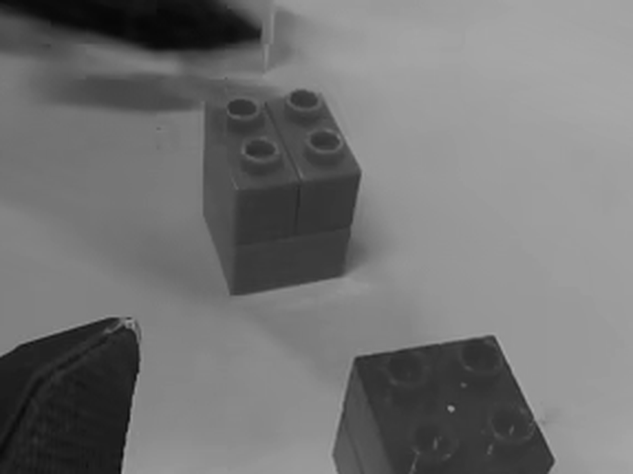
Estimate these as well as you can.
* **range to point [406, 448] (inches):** 6.1
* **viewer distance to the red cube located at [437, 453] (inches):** 6.0
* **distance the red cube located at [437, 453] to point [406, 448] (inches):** 0.2
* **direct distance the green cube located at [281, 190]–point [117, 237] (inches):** 2.1
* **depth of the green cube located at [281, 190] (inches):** 8.0
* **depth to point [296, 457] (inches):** 7.5
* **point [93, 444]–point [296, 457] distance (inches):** 4.4
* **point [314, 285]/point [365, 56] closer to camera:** point [314, 285]
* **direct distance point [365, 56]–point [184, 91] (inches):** 2.5
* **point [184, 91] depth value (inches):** 10.7
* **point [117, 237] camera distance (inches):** 9.1
